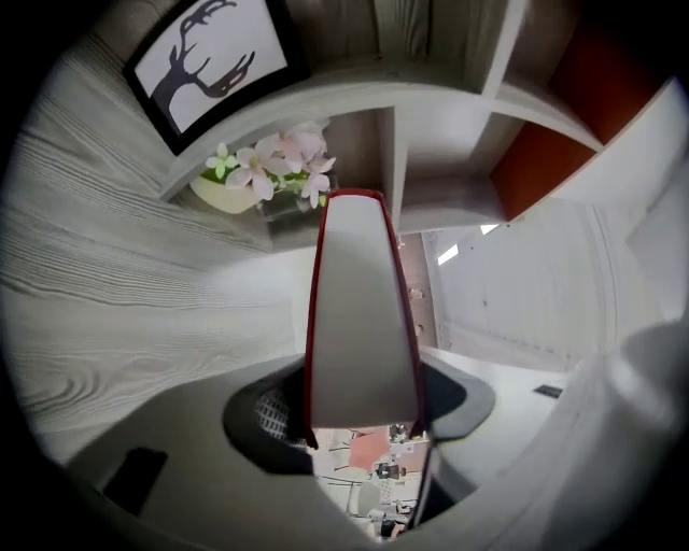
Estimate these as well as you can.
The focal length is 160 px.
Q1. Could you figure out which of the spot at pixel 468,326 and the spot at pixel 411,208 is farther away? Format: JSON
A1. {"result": "spot at pixel 468,326"}

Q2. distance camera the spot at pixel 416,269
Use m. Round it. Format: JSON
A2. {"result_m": 4.7}

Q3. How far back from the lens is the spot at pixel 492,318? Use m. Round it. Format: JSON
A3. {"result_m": 2.3}

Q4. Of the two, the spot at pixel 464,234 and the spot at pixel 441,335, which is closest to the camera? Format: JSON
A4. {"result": "spot at pixel 464,234"}

